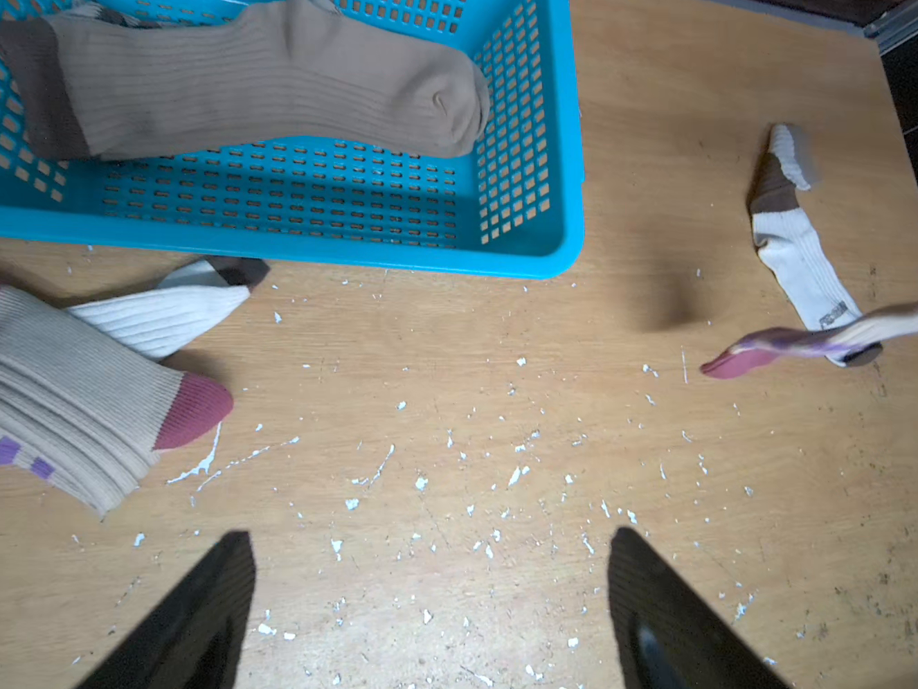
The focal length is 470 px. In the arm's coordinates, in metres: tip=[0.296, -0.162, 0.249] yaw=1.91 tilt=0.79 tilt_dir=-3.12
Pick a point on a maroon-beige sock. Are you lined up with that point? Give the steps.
Maroon-beige sock: at (9, 384)
Going straight down, the gripper lands at: (307, 461)
Error right in the image ~ -0.162 m
Error up in the image ~ 0.041 m
Image right, in the arm's axes = (cos(yaw), sin(yaw)) = (cos(1.91), sin(1.91)) = (-0.333, 0.943)
Image up, in the arm's axes = (-sin(yaw), cos(yaw)) = (-0.943, -0.333)
Move = error right * image right + error up * image up = -0.162 * (-0.333, 0.943) + 0.041 * (-0.943, -0.333) = (0.015, -0.166) m
New position = tip + move = (0.296, -0.162) + (0.015, -0.166) = (0.311, -0.328) m
Distance to move = sqrt(0.015**2 + (-0.166)**2) = 0.167 m
Lined up (within 0.02 m)? 0.167 >= 0.02, so no
